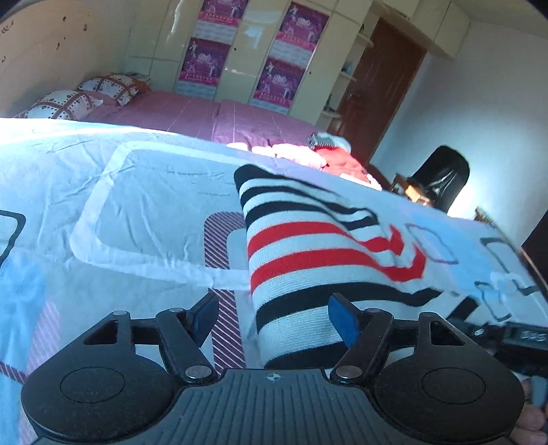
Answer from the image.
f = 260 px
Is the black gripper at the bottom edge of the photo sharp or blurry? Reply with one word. Blurry
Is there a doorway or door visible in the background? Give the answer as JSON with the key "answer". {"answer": "yes"}
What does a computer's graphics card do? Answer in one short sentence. It produces the images shown on the screen.
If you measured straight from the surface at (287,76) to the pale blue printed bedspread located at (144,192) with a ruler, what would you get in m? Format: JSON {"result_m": 2.38}
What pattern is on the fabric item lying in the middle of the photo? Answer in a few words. Red, white and dark stripes
